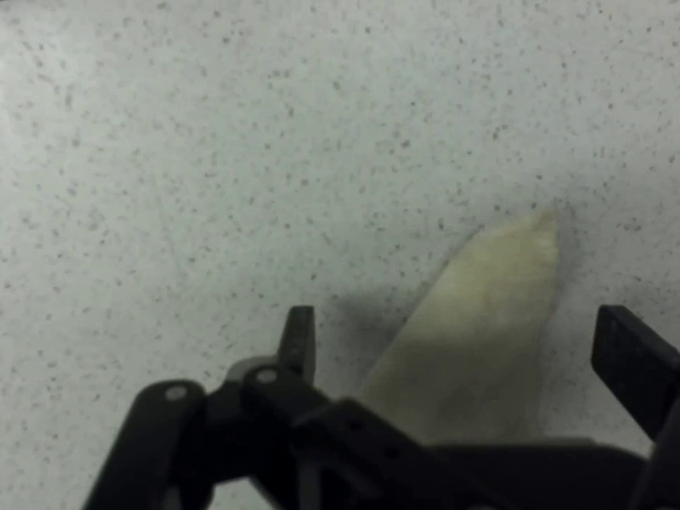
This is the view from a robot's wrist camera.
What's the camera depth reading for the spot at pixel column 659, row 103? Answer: 184 millimeters
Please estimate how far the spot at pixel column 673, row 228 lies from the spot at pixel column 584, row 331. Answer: 51 millimeters
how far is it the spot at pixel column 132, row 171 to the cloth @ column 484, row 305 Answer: 125 millimeters
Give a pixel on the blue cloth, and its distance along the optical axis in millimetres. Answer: blue cloth not found
